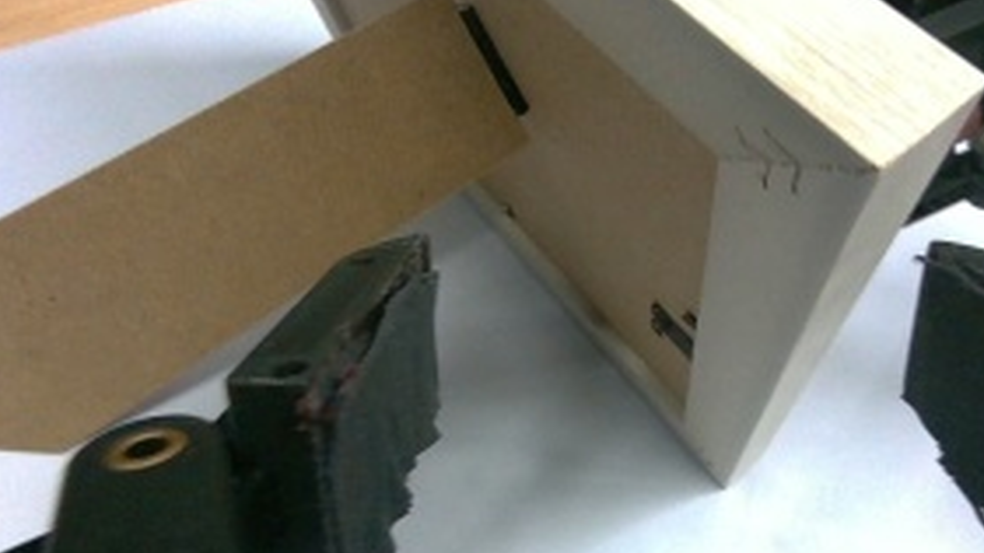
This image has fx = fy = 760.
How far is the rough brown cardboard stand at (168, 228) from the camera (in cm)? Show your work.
Actual size ≈ 5.3 cm
Opposite edges: (127, 150), (226, 339)
Apparent size = sqrt((226 - 127)^2 + (339 - 150)^2) = 213 px
Distance from the camera = focal length * actual size / apparent size = 760 * 5.3 / 213 = 18.9 cm
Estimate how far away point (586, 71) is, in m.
0.135
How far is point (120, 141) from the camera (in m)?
0.288
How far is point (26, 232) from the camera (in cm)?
17.3
